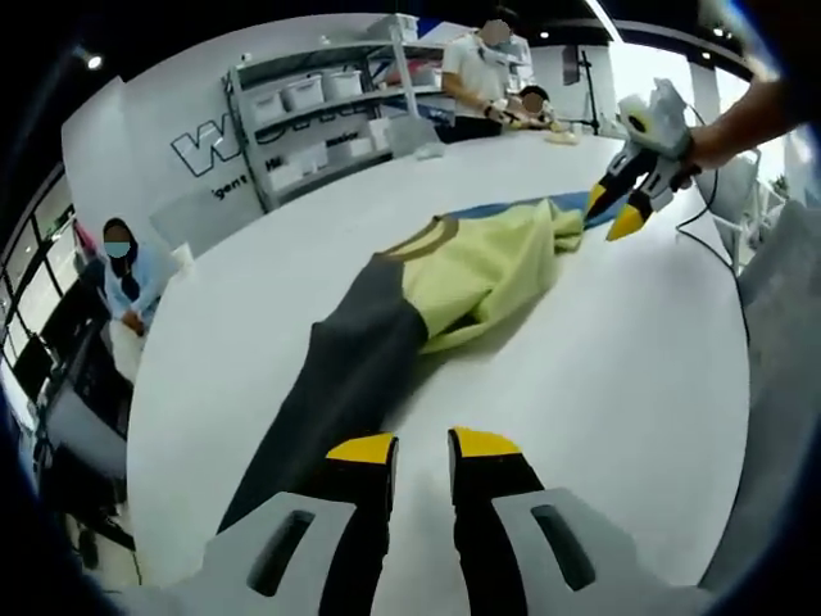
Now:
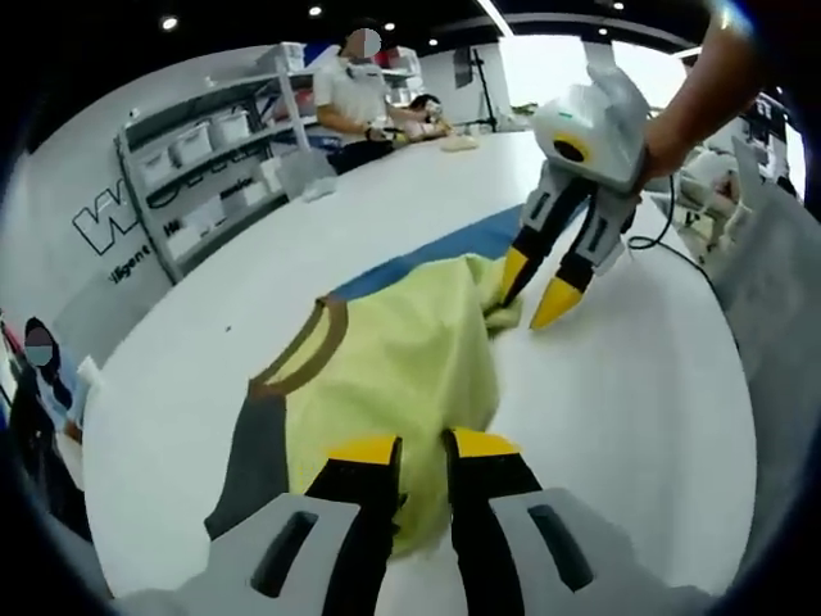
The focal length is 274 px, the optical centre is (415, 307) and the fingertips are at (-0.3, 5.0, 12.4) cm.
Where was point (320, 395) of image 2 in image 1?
[428, 267]
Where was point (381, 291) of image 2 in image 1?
[485, 218]
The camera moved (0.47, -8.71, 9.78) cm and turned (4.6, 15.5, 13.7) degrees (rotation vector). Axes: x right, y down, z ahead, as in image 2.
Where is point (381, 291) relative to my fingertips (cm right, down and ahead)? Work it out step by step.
Match in image 1: (485, 218)
Lens distortion: too large to triangulate
Depth by eye ~ 27.5 cm
Right of the camera = (x - centre x) * depth / focal length = (381 - 415) * 27.5 / 274 = -3.4 cm
Down from the camera = (y - centre y) * depth / focal length = (291 - 307) * 27.5 / 274 = -1.6 cm
From the fingertips = (right, down, depth) - fingertips = (-3.4, -1.6, 27.5) - (-0.3, 5.0, 12.4) = (-3.1, -6.6, 15.1) cm
Between the fingers? no
